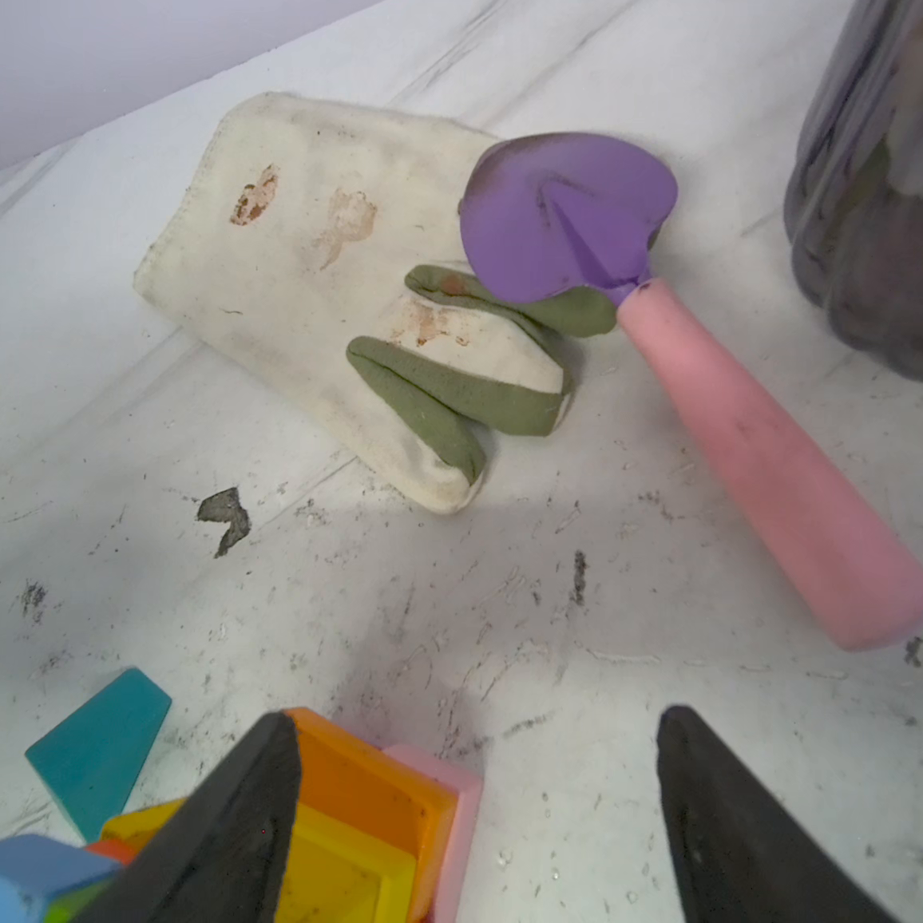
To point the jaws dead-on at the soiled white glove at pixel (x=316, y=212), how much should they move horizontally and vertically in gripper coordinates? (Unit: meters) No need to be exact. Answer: left by 0.07 meters and up by 0.06 meters
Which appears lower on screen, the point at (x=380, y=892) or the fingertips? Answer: the point at (x=380, y=892)
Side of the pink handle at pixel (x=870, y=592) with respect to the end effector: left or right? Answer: right
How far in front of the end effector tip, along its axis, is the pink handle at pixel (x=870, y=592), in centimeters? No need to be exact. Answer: 3 centimeters
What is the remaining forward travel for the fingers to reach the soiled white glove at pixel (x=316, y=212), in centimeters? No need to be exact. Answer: 21 centimeters
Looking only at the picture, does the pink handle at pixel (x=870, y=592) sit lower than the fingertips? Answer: no
